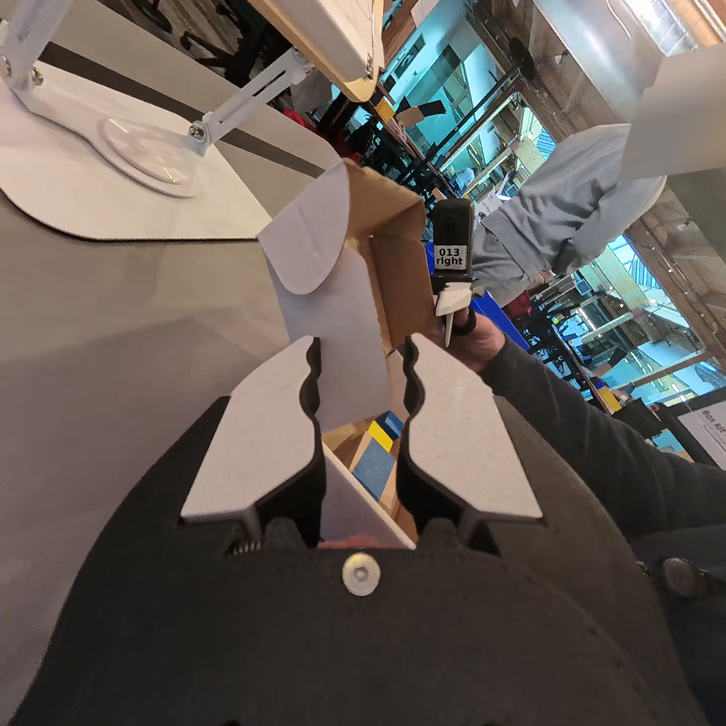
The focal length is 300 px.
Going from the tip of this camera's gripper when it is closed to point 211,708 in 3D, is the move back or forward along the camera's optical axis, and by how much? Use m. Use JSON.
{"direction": "back", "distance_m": 0.106}

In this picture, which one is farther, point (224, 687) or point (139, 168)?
point (139, 168)

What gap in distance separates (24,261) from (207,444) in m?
0.178

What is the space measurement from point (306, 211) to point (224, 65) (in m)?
3.043

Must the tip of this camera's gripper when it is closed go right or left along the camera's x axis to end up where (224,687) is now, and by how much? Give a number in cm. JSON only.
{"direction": "left", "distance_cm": 1.8}

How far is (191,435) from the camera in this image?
79 millimetres

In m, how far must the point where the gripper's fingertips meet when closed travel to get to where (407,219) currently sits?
0.130

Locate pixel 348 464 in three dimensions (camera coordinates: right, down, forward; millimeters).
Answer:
(-10, 73, 219)

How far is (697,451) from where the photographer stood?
1.877 ft

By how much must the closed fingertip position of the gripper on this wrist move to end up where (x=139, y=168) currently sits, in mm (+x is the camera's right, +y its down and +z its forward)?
(-177, -144, 99)

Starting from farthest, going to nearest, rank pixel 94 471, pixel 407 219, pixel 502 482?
1. pixel 407 219
2. pixel 94 471
3. pixel 502 482

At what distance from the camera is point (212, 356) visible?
21.1cm

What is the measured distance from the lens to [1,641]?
9.8 centimetres

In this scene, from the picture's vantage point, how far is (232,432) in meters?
0.080

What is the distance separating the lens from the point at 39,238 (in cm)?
17.1

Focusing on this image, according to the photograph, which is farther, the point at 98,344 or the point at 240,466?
the point at 98,344

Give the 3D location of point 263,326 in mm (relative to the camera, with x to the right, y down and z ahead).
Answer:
(-86, -31, 262)

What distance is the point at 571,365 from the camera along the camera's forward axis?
4.227m

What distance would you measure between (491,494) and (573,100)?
6.600 metres

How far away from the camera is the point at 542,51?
179.11 inches

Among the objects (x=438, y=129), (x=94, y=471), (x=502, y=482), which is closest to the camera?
(x=502, y=482)

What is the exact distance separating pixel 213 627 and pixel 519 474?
0.064m

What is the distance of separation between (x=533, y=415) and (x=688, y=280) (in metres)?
6.794

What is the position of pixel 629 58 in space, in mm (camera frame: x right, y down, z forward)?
(2484, -2840, 2837)

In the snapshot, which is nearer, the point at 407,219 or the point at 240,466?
the point at 240,466

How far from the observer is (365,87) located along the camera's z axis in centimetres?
30.3

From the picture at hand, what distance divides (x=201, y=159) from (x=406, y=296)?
268mm
